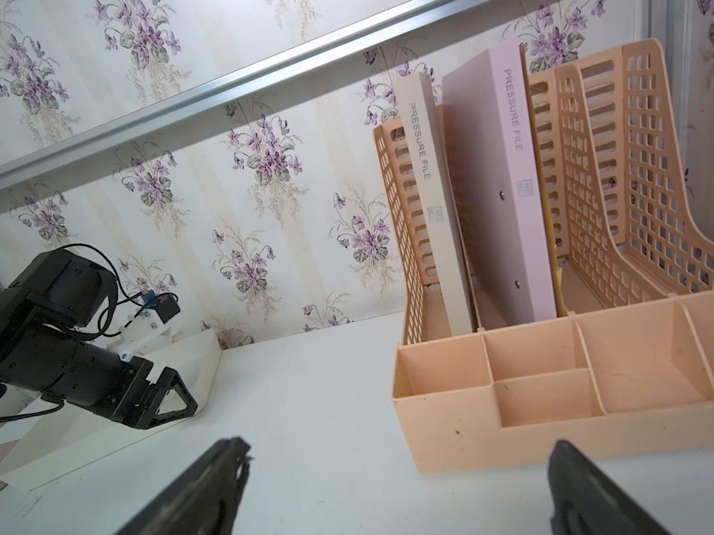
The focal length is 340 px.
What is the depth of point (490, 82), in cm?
25.4
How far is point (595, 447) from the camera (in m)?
0.275
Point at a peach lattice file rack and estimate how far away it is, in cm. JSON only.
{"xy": [694, 353], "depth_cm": 26.8}
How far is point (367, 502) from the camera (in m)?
0.311
